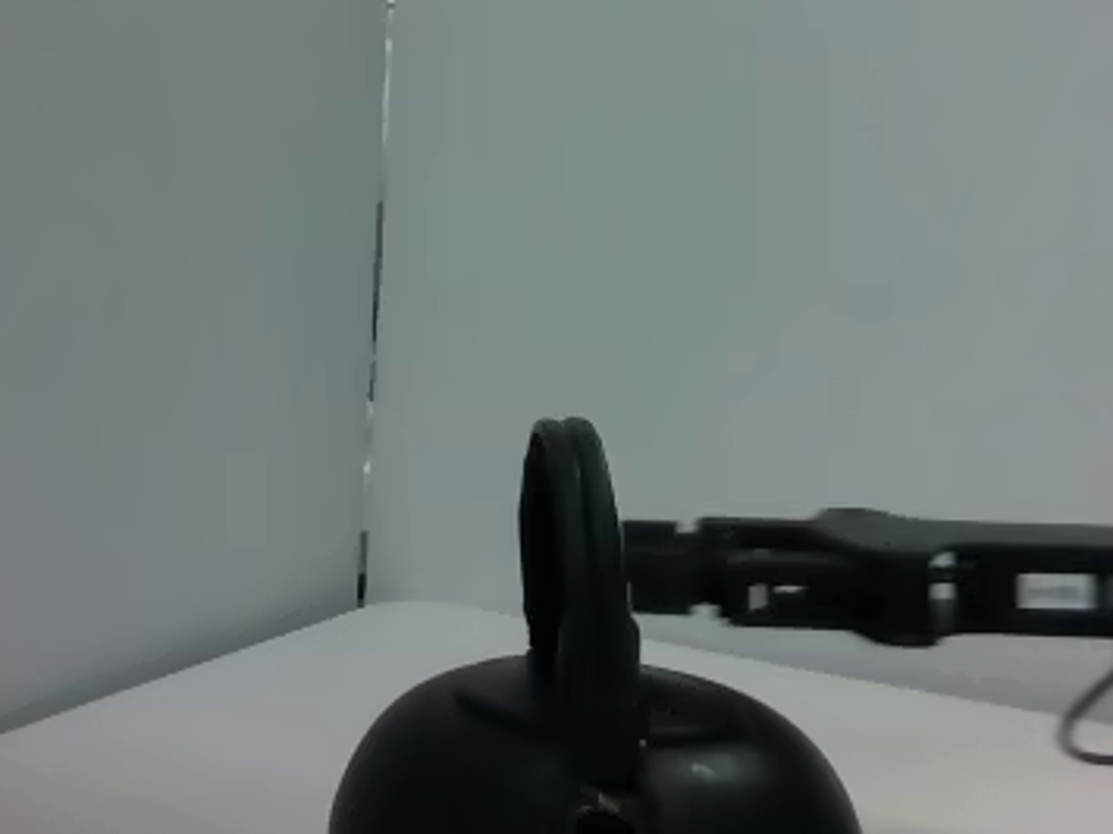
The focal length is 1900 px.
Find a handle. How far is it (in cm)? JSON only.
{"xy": [572, 547], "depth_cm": 42.8}
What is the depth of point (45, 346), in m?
0.739
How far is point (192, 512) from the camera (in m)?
0.832
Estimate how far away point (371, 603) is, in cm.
97.5
